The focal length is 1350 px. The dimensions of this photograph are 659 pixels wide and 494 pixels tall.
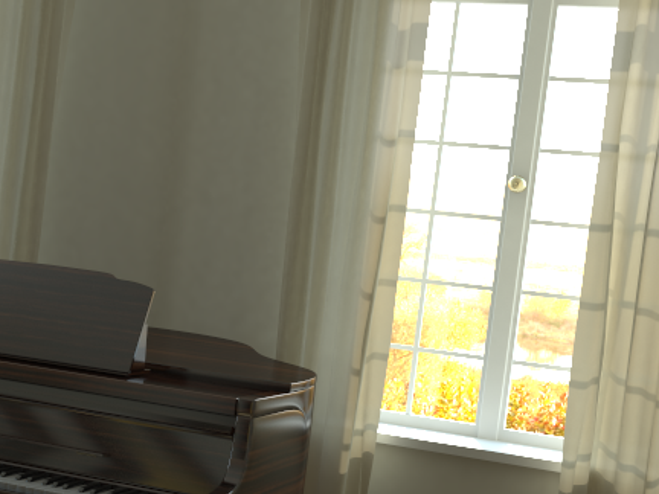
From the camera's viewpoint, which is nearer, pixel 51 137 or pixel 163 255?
pixel 51 137

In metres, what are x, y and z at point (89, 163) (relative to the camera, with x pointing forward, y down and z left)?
(5.65, -0.35, 1.01)

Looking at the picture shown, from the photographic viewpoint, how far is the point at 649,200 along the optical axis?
198 inches

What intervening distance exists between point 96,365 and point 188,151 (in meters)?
2.13

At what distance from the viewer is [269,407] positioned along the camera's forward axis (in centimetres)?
369

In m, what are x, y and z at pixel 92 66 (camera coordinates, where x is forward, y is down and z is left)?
(5.64, -0.75, 0.99)

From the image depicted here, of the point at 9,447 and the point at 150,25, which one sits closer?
the point at 9,447

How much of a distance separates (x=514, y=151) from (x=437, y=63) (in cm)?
51

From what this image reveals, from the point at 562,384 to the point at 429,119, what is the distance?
1.23 m

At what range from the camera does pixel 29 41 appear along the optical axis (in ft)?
17.5

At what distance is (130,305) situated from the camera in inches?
152

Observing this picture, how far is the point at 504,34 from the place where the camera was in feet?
18.8

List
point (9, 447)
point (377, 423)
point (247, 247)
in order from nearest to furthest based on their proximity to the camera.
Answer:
point (9, 447), point (377, 423), point (247, 247)

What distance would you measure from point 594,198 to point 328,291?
1.08 metres

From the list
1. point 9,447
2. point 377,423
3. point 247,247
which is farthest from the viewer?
point 247,247

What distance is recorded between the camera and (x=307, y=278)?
5.47 metres

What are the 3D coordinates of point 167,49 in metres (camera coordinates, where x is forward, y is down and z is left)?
(5.79, -0.84, 0.69)

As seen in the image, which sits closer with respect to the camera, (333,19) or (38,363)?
(38,363)

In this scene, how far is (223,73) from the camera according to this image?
18.9 ft

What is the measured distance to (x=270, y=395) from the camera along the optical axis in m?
3.72

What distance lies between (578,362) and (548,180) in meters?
0.89

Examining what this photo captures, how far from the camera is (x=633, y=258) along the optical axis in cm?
508

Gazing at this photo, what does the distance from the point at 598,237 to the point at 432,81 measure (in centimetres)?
112
